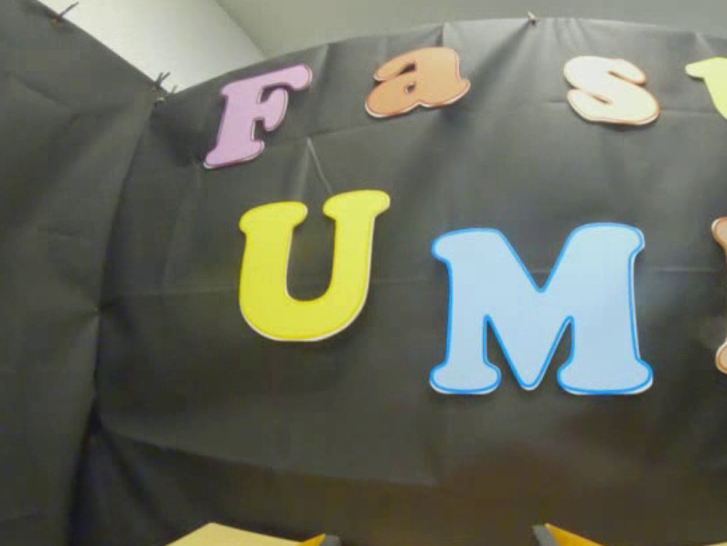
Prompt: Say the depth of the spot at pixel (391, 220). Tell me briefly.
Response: 0.887 m or so.

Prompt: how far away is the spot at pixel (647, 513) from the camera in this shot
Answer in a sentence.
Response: It's 0.529 m away.

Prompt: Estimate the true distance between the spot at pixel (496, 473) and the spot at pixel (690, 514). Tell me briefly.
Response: About 0.417 m.

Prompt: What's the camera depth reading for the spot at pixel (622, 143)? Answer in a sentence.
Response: That's 0.783 m.

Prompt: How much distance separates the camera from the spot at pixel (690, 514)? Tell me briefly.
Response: Maybe 0.497 m.

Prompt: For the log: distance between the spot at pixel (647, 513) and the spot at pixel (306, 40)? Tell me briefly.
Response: Just about 3.306 m.

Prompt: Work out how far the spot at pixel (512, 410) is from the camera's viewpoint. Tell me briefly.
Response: Around 0.678 m.

